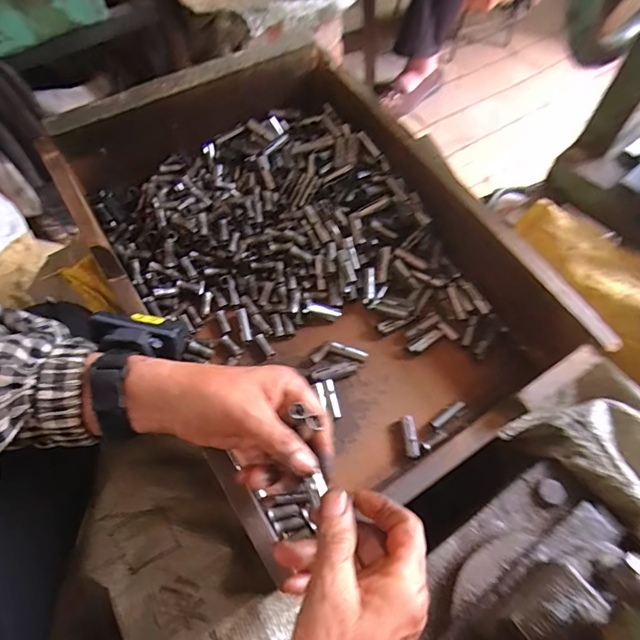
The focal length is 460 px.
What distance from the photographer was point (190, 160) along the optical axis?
0.521 metres

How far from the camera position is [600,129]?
0.566m

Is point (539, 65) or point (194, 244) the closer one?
point (194, 244)

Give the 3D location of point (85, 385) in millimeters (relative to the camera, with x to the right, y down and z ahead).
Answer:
(-160, 45, 310)

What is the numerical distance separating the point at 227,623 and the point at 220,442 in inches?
5.65

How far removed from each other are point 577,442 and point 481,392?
0.095 meters

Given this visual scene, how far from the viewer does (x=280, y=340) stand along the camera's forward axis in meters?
0.455

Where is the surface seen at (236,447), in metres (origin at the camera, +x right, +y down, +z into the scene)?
(-0.063, 0.097, 0.346)

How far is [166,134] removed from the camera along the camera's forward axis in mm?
490

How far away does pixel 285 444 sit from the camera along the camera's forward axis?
299mm

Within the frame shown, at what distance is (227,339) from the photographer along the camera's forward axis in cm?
44.8

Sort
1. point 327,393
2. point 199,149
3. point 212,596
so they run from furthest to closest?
point 199,149 → point 327,393 → point 212,596

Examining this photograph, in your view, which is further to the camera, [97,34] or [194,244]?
[97,34]

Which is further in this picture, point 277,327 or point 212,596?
point 277,327

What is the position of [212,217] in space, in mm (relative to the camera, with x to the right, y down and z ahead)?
(-110, -105, 466)

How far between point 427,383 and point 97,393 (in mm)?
292

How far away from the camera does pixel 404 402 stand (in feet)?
1.443

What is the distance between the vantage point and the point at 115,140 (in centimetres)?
46.2

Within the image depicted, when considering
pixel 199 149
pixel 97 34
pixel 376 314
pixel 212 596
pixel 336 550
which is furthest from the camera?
pixel 97 34

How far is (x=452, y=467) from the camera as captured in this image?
0.369 metres

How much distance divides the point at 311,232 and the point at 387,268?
9.0cm

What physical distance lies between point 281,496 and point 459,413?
0.587 feet

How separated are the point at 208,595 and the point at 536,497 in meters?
0.276
